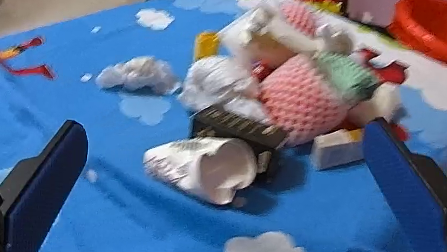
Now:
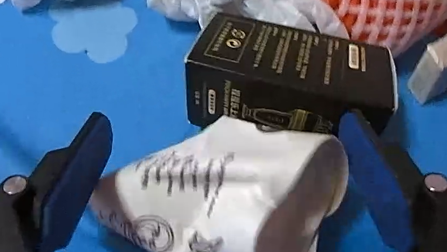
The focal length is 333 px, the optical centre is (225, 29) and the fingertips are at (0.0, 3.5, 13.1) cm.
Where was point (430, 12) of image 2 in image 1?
[321, 118]
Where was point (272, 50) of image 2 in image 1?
[229, 121]
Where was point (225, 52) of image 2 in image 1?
[208, 118]
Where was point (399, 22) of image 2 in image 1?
[301, 122]
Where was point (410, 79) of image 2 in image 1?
[312, 155]
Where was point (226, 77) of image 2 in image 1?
[206, 126]
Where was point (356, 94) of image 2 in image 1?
[260, 144]
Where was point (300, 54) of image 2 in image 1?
[242, 125]
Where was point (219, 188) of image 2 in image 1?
[191, 151]
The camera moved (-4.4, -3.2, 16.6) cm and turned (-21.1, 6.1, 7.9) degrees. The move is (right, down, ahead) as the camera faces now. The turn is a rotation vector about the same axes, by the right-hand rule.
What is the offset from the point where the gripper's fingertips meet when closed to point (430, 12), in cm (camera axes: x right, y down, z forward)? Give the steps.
In image 1: (321, 118)
Lens distortion: too large to triangulate
Estimated depth ≈ 15.0 cm
Right of the camera ≈ 10.7 cm
Down from the camera ≈ -0.9 cm
From the fingertips = (right, down, depth) - fingertips = (10.7, -0.9, 15.0) - (0.0, 3.5, 13.1) = (10.7, -4.4, 1.9) cm
Between the fingers? no
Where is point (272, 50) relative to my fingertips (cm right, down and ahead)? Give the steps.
In image 1: (229, 121)
Lens distortion: small
Corrected for the turn = (229, 121) rotated by (21.1, -6.1, -7.9) degrees = (197, -3)
Disparity in x = 197 - 272 = -75 px
Pixels from centre = 197 - 225 = -28 px
Depth = (focal length * move right - pixels from centre * move ahead) / disparity = (333 * (-4.4) - (-28) * 16.6) / (-75) = (-1465.2 - (-464.8)) / (-75) = -1000.4 / (-75) = 13.3 cm
Right of the camera = (x - centre x) * depth / focal length = (272 - 225) * 13.3 / 333 = 1.9 cm
Down from the camera = (y - centre y) * depth / focal length = (50 - 29) * 13.3 / 333 = 0.8 cm
From the fingertips = (right, down, depth) - fingertips = (1.9, 0.8, 13.3) - (0.0, 3.5, 13.1) = (1.9, -2.7, 0.2) cm
Between the fingers? no
